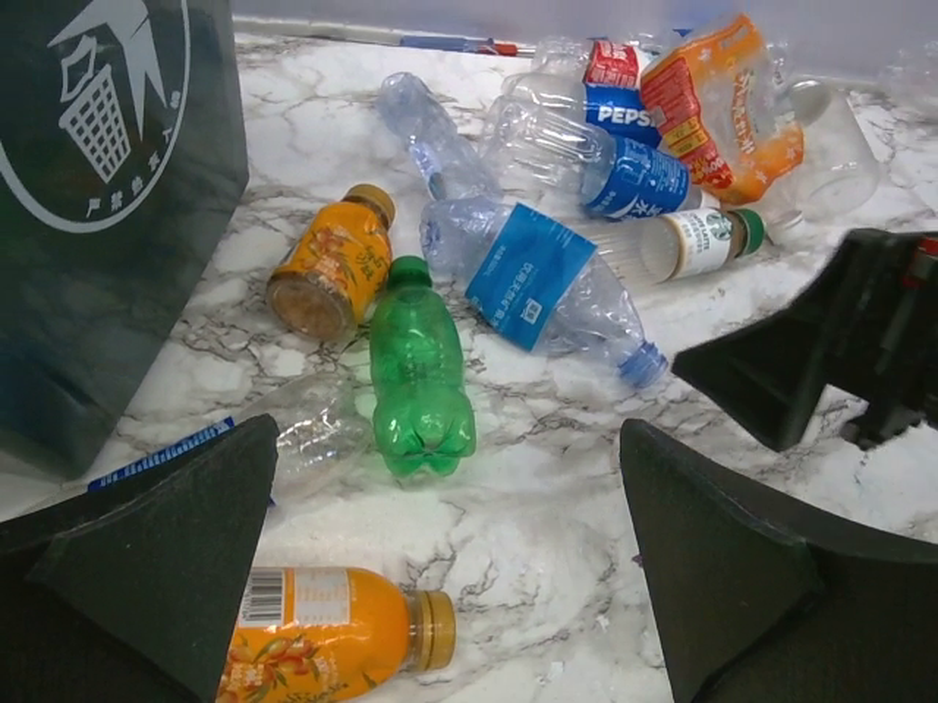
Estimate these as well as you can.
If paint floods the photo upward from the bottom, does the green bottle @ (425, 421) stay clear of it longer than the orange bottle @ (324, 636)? yes
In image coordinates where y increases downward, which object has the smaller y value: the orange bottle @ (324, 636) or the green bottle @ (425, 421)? the green bottle
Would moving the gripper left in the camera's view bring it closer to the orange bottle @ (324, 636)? yes
